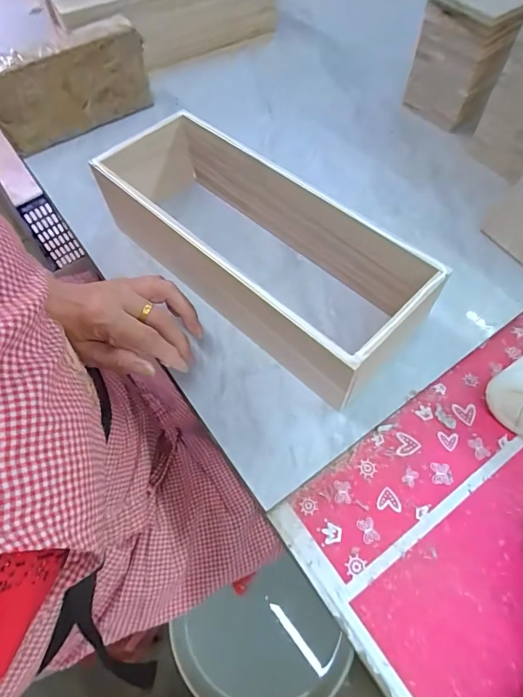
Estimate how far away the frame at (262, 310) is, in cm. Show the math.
Endpoints: (140, 133), (398, 346)
Physical span ≈ 33.3 cm
Apparent span = √((398 - 140)² + (346 - 133)²) = 335 px
Focal length ≈ 410 px
Distance = focal length × physical span / apparent span = 410 × 33.3 / 335 = 40.8 cm
